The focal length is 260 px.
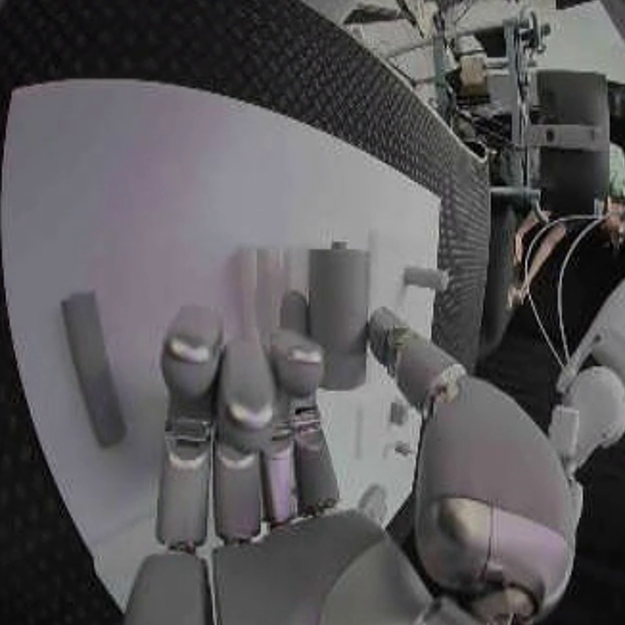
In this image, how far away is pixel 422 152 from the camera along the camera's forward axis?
0.268 metres

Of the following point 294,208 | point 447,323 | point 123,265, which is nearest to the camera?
point 123,265

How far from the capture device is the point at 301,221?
0.162 m

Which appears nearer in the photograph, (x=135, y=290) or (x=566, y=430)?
(x=135, y=290)

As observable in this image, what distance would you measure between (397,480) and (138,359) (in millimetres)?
342

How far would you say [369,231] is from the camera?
207 millimetres

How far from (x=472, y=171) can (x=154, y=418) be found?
21.36 inches

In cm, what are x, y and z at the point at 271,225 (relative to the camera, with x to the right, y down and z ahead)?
(-2.4, -4.1, 14.8)

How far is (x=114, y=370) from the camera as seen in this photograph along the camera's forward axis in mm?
99

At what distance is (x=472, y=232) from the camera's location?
0.433 metres

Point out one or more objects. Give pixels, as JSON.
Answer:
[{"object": "flat grey bar", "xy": [92, 393]}, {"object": "board", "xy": [117, 190]}, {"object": "grey peg", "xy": [338, 313]}]

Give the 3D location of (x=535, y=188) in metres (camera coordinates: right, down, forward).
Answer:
(0.898, -0.457, 0.777)

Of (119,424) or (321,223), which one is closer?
(119,424)

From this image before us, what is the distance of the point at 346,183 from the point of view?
0.184m

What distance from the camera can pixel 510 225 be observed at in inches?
40.55

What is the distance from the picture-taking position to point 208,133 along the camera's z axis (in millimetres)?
118

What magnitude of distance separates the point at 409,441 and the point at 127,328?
34.3 cm

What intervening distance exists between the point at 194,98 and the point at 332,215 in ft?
0.350
